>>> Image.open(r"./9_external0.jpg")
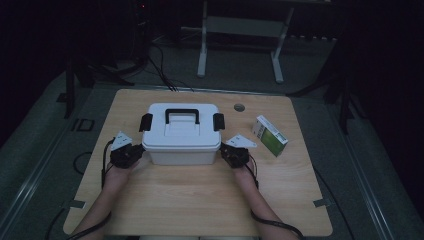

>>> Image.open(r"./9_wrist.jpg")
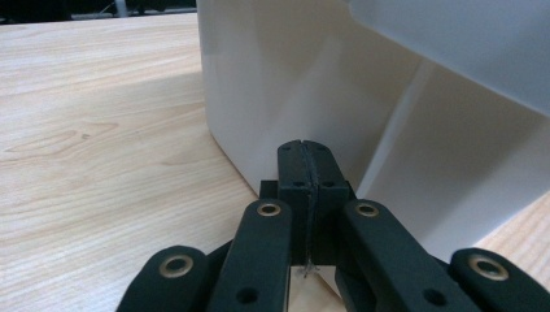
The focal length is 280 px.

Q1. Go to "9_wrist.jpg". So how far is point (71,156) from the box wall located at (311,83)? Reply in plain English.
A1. Best guess: 0.164 metres.

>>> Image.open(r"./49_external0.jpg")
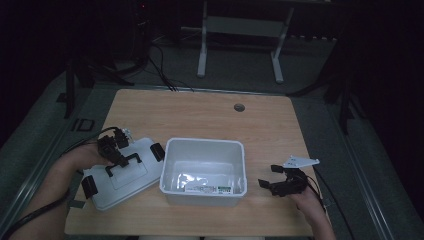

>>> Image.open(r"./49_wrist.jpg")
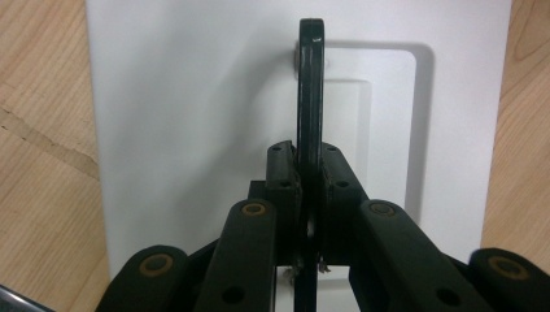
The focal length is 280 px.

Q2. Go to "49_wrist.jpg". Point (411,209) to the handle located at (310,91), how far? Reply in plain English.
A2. That's roughly 0.091 metres.

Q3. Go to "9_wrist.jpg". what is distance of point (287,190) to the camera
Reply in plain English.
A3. About 0.078 metres from the camera.

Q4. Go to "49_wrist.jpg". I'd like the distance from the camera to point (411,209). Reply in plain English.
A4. I'd say 0.136 metres.

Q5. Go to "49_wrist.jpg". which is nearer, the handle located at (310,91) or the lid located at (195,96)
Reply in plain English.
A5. Should be the handle.

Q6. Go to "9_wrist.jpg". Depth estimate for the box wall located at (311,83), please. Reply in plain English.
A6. Looks like 0.090 metres.

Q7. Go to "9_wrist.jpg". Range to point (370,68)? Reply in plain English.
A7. I'd say 0.074 metres.

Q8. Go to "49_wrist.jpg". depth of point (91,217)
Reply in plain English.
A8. Looks like 0.149 metres.

